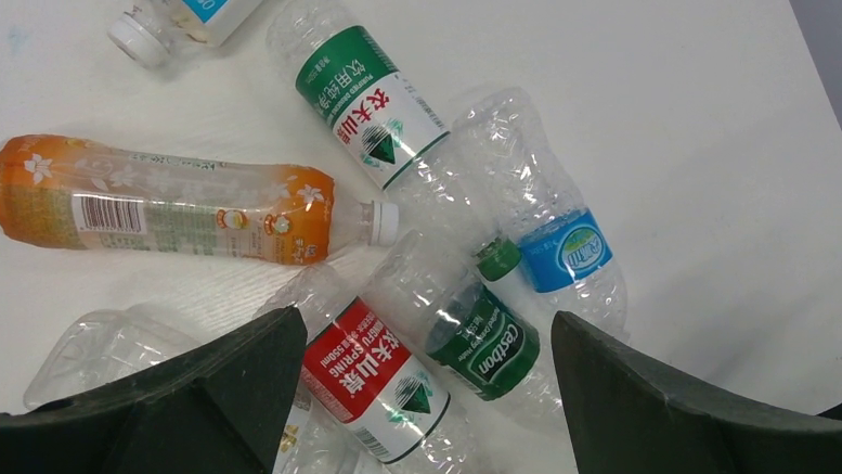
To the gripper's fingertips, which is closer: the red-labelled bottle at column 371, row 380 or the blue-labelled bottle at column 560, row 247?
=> The red-labelled bottle.
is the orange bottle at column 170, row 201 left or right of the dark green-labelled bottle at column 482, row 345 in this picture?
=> Left.
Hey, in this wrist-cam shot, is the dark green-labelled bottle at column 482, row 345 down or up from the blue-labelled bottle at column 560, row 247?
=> Down.
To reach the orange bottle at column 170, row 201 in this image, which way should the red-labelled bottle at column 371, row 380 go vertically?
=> Up.
